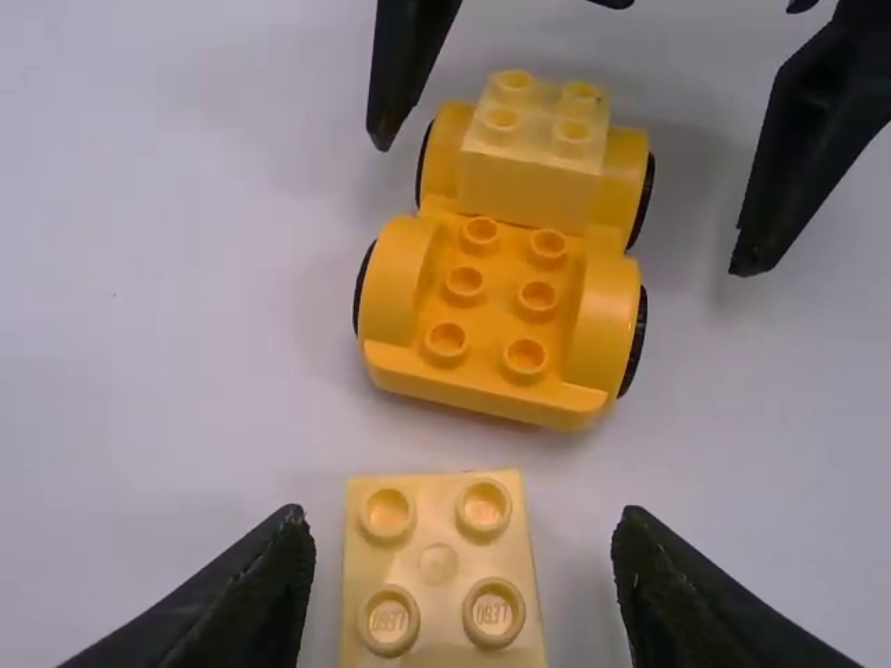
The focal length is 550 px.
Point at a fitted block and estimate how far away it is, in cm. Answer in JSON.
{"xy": [533, 146], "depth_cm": 12.4}
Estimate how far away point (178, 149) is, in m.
0.181
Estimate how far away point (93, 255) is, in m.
0.154
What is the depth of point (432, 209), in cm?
13.9
